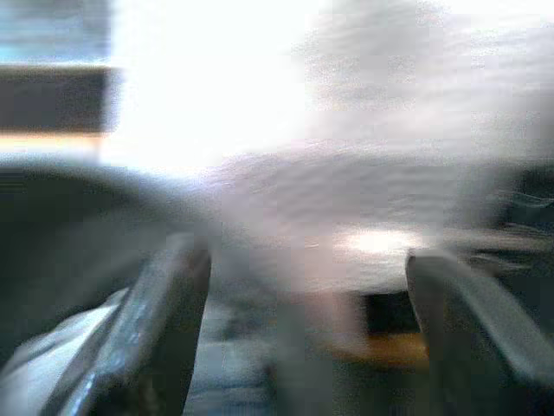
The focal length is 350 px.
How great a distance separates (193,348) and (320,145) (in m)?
0.11

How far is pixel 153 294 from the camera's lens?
0.217ft

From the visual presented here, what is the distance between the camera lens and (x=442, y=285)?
7.8 centimetres

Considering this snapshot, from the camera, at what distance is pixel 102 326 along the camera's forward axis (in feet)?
0.20

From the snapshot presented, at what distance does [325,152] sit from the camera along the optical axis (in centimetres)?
16.9

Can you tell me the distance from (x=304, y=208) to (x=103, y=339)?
14.5 cm

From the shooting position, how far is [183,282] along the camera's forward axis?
0.08 meters

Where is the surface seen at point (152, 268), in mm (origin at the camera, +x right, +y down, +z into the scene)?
(-26, 12, 71)

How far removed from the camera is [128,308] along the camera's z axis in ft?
0.20

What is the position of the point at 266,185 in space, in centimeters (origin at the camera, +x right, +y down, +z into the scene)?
(-0.7, -1.1, 18.3)

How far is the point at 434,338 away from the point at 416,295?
11 millimetres

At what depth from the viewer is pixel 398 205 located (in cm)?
20.1

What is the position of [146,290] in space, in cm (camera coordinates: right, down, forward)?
(-2.5, 1.6, 6.6)

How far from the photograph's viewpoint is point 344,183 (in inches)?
7.18

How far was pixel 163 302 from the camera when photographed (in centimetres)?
6.6
